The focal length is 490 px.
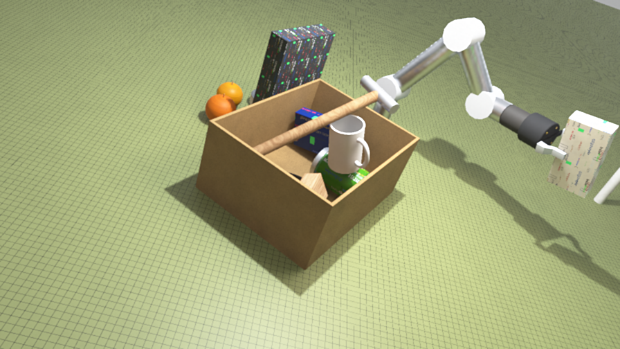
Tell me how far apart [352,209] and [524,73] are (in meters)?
1.817

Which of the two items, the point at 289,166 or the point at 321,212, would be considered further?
the point at 289,166

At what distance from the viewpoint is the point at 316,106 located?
50.86 inches

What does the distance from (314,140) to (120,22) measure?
79.6cm

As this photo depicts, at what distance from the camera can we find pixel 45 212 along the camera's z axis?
883 millimetres

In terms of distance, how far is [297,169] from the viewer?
1.211 m

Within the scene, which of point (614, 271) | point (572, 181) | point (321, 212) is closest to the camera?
point (321, 212)

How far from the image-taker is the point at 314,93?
1.272 metres

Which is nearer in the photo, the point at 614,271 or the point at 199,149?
the point at 199,149

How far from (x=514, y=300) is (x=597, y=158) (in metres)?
0.348

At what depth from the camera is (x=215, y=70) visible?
1.494 m

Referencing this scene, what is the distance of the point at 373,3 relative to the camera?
261.5 cm

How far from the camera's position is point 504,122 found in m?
1.199

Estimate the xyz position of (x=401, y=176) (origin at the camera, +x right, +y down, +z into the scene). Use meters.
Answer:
(0.248, 0.005, 1.339)

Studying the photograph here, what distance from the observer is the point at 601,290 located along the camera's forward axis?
1.200 m

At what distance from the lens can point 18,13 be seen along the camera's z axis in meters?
1.412

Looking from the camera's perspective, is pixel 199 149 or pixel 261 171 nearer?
pixel 261 171

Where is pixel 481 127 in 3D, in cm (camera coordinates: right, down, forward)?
(60.7, -16.6, 175.3)

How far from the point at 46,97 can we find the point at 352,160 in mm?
721

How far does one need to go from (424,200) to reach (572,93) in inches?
61.36

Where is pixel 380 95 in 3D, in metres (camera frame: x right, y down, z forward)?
(0.154, -0.172, 1.075)

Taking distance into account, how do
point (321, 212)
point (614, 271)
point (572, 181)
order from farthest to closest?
point (614, 271), point (572, 181), point (321, 212)

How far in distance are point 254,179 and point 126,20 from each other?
3.092ft
